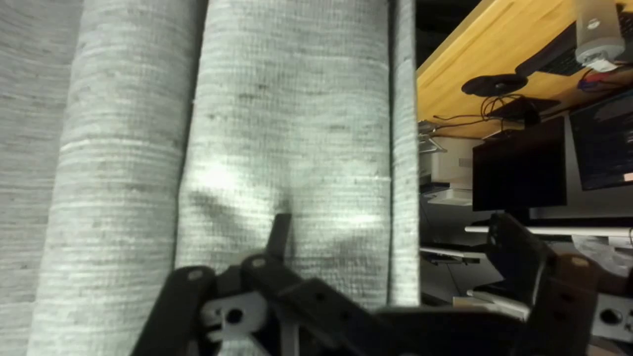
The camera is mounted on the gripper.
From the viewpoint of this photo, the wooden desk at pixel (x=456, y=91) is 1.59m away.
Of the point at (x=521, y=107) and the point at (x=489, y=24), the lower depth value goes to the point at (x=489, y=24).
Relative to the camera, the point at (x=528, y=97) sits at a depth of 1.56m.
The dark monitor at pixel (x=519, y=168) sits 1.67m from the camera.
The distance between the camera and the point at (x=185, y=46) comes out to 0.19m.
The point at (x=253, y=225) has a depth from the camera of 0.16m.
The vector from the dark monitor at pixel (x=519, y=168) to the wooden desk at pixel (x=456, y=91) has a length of 0.47m.
